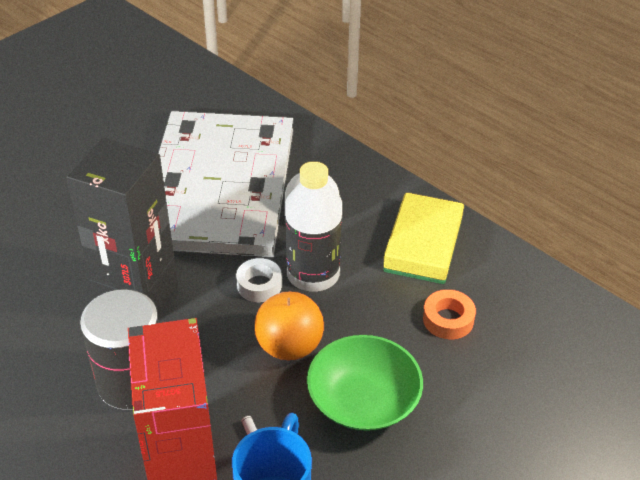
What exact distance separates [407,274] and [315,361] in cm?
18.6

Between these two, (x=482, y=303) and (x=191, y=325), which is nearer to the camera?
(x=191, y=325)

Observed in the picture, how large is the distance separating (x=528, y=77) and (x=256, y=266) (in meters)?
1.868

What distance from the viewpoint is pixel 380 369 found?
3.400 feet

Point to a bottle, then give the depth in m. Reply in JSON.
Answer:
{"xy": [313, 230], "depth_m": 1.054}

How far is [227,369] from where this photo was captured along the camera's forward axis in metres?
1.044

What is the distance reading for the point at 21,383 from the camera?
3.372 feet

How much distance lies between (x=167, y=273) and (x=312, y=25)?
2.016 metres

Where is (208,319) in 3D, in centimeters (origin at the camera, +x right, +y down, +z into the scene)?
(-12.5, 8.9, 109.3)

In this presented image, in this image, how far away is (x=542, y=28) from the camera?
2980 mm

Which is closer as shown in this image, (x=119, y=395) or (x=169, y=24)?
(x=119, y=395)

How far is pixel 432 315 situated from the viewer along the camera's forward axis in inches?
42.32

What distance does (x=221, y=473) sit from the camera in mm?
954

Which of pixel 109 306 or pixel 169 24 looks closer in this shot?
pixel 109 306

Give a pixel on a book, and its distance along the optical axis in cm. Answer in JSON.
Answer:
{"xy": [225, 181], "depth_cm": 122.8}

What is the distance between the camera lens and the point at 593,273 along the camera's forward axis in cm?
225.7

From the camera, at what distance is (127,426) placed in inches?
39.03

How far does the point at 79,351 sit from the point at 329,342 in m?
0.272

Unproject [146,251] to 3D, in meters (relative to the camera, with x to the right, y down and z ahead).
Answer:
(-0.182, 0.012, 1.025)
